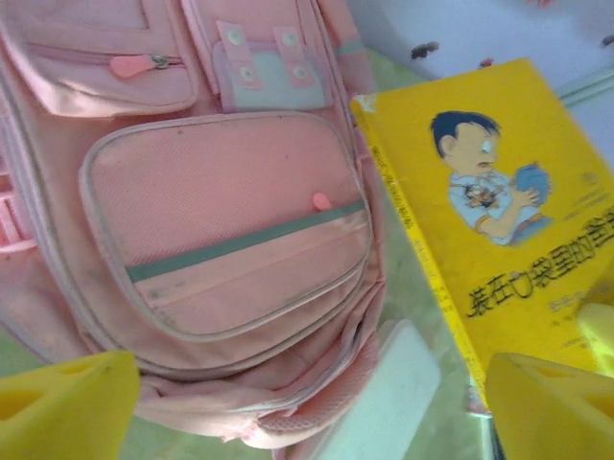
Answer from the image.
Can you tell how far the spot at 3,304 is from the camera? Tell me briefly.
About 20.1 cm.
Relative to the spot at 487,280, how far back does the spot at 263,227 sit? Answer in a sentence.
The spot at 263,227 is 5.7 cm farther back.
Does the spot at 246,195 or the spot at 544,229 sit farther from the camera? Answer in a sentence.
I'd go with the spot at 246,195.
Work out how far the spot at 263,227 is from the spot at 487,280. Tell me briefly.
Roughly 15.2 cm.
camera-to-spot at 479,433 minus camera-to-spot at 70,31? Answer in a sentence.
That's about 25.8 cm.
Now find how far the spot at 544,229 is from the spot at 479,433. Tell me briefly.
About 37.3 cm, straight-line.
